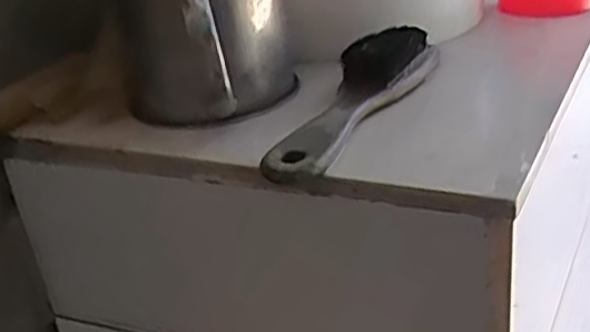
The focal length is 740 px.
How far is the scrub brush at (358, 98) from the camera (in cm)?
36.1
